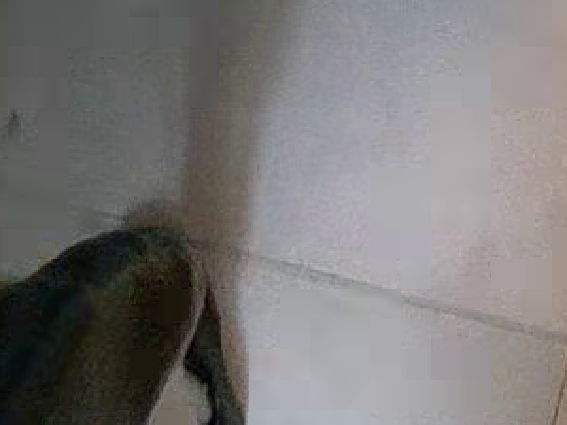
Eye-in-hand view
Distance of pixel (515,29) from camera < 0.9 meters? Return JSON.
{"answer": true}
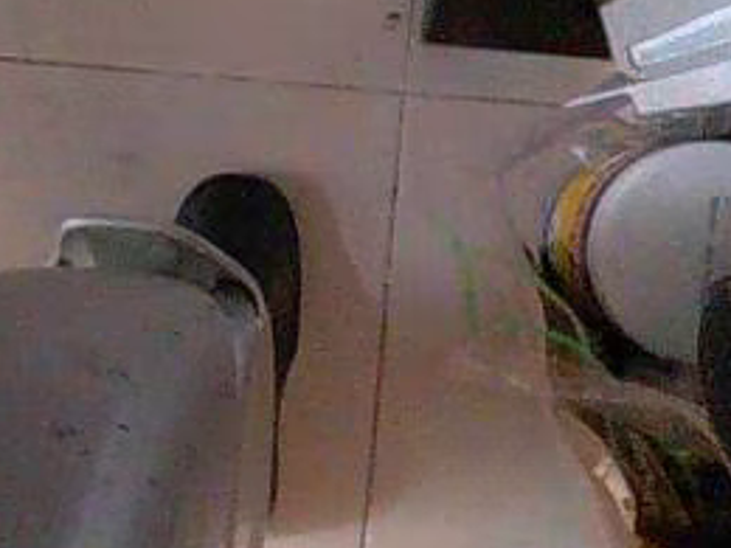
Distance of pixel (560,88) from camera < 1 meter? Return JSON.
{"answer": true}
